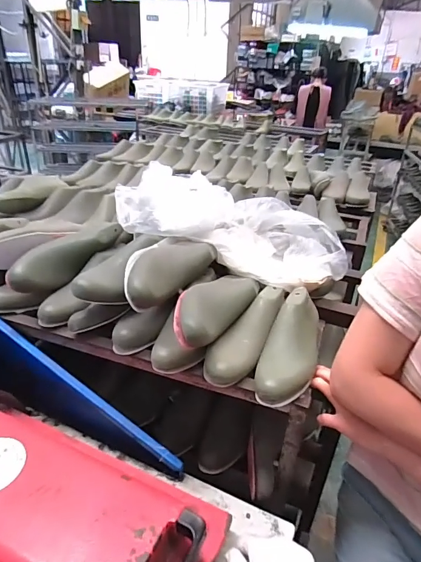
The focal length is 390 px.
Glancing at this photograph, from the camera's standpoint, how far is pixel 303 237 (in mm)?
894

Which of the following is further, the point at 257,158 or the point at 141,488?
the point at 257,158

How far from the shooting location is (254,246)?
85.3 centimetres

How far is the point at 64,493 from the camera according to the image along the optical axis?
1.805 ft

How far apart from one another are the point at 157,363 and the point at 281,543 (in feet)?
1.038

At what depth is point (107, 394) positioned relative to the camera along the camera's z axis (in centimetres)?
85.7

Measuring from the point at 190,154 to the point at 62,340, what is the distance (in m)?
1.272

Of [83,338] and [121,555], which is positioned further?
[83,338]

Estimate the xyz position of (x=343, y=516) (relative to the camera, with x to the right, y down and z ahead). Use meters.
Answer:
(0.248, 0.439, 0.728)

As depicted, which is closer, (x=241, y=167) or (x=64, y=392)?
(x=64, y=392)

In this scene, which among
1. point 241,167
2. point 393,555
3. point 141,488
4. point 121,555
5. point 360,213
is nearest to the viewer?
point 121,555

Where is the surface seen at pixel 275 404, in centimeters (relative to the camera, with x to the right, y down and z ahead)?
(10.3, 19.6, 62.0)

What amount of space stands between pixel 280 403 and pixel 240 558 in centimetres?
21.5

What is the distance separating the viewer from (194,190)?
2.686 ft

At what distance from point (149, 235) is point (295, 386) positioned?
1.327 feet

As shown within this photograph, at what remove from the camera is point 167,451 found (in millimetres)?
713

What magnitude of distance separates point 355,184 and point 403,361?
115.2 cm

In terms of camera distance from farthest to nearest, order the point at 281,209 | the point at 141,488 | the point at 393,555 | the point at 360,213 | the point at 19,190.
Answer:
1. the point at 360,213
2. the point at 19,190
3. the point at 281,209
4. the point at 393,555
5. the point at 141,488

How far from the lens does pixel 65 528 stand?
509 mm

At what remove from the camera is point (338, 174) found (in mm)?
1599

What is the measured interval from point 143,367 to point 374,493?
474 mm

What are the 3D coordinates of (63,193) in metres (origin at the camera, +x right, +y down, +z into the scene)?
(-0.433, -0.259, 1.154)

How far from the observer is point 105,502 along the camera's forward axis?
0.540m
